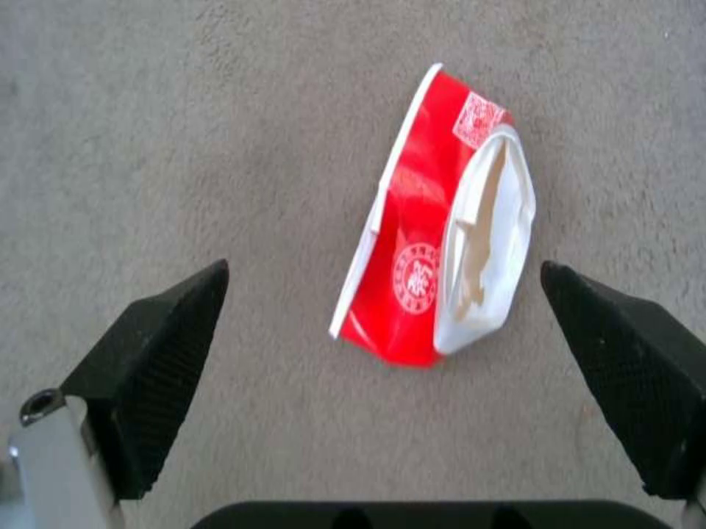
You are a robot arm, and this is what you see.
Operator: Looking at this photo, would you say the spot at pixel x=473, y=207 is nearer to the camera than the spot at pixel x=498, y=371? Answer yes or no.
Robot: yes
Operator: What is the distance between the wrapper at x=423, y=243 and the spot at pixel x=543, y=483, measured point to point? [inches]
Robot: approximately 5.6 in
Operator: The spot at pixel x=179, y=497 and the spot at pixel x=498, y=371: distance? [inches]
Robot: approximately 9.2 in
